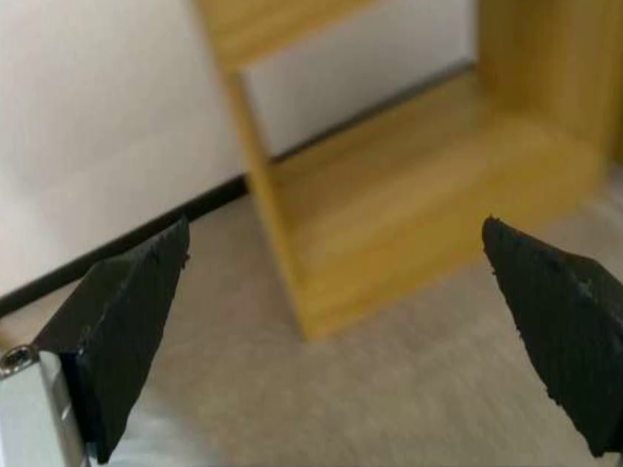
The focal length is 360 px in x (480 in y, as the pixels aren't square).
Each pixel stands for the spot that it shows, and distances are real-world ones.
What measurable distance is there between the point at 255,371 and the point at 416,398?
29.7 cm

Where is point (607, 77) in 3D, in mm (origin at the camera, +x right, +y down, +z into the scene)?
(478, -189, 582)

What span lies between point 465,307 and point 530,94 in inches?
14.83

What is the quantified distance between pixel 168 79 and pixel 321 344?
634mm

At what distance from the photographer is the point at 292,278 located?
63.1cm

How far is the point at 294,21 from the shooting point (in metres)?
0.462

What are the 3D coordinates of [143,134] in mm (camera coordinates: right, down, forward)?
(-448, -199, 957)

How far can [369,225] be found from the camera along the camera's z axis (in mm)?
697

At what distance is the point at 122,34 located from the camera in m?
0.846

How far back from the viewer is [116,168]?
3.225 ft

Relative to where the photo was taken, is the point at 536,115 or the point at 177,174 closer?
the point at 536,115

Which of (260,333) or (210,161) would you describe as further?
(210,161)

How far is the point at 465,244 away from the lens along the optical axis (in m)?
0.692

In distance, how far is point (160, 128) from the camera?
96.0 cm

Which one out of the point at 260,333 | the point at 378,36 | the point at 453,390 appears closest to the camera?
the point at 453,390

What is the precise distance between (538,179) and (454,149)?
16.2 cm

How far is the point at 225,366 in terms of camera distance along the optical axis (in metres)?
0.711

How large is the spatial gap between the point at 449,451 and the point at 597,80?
513 mm

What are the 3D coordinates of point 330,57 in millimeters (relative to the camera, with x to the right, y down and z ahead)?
(50, -362, 988)

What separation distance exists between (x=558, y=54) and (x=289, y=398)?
66.6 cm

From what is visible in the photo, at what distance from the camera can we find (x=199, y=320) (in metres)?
0.811

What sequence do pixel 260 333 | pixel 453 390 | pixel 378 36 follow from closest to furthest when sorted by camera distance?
pixel 453 390, pixel 260 333, pixel 378 36

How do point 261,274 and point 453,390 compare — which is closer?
point 453,390
